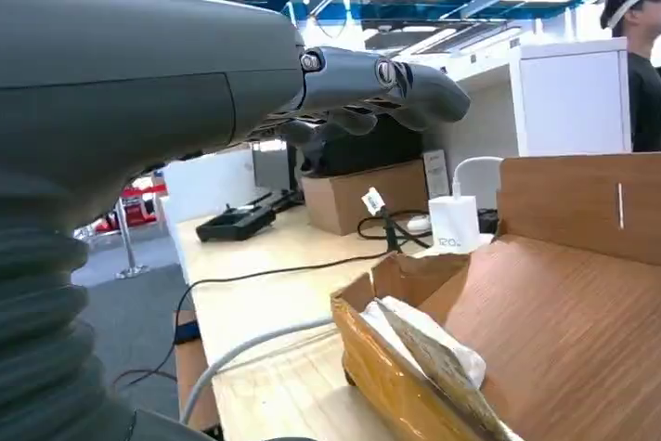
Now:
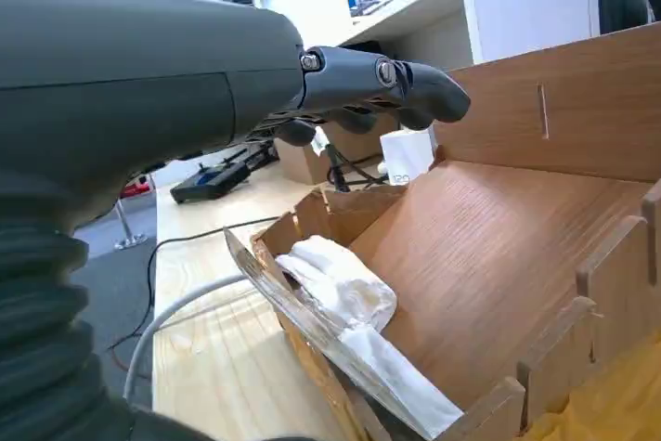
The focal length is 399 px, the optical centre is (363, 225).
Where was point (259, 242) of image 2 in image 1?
[340, 300]
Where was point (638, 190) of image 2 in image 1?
out of view
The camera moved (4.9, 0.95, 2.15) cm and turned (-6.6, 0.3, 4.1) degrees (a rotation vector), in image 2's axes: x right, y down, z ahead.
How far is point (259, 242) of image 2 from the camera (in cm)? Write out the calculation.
Same point in image 1: (340, 300)
Lens distortion: small
Corrected for the turn = (340, 300) rotated by (6.6, -0.3, -4.1) degrees = (342, 255)
Disparity in x = 342 - 259 = 83 px
Pixels from centre = 342 - 363 = -21 px
Depth = (focal length · move right - pixels from centre · move ahead) / disparity = (399 · 4.9 - (-21) · 2.15) / 83 = (1955.1 - (-45.15)) / 83 = 2000.25 / 83 = 24.1 cm
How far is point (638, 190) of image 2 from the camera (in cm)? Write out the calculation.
Same point in image 1: out of view, so can't triangulate
Depth ≈ 15.2 cm
